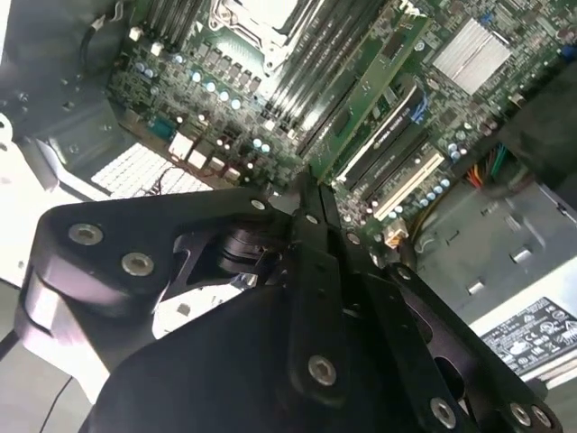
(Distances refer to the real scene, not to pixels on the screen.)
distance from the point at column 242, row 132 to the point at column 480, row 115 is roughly 21.6 centimetres
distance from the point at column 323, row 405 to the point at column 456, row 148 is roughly 31.3 centimetres
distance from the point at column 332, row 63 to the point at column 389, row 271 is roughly 23.1 centimetres
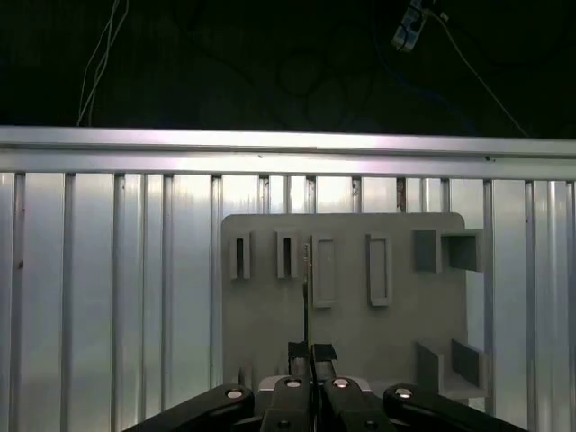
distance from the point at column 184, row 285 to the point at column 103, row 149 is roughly 13.2 centimetres
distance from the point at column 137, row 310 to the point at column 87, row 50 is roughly 113.7 centimetres
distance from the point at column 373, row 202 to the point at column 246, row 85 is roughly 94.6 centimetres
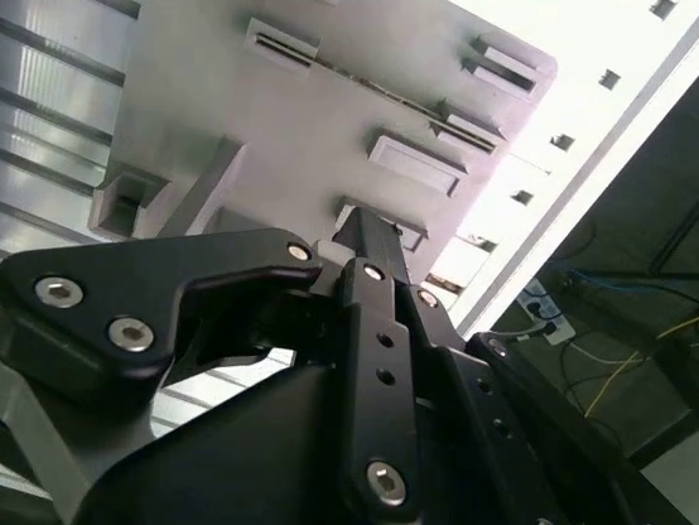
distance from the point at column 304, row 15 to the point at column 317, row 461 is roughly 24.4 centimetres
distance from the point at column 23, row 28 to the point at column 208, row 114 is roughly 11.0 centimetres
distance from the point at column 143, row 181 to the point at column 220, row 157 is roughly 6.1 centimetres
